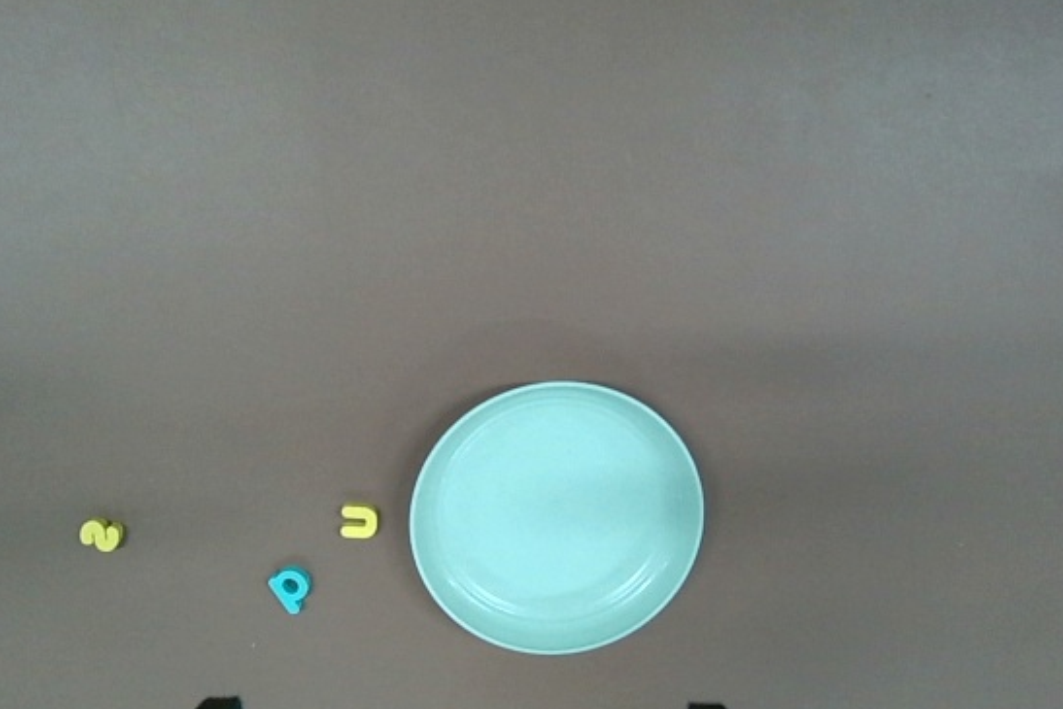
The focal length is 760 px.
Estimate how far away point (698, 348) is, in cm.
50.0
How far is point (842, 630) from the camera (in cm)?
56.7
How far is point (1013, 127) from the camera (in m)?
0.47
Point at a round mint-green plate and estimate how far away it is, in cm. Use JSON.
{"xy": [558, 500], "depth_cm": 52.3}
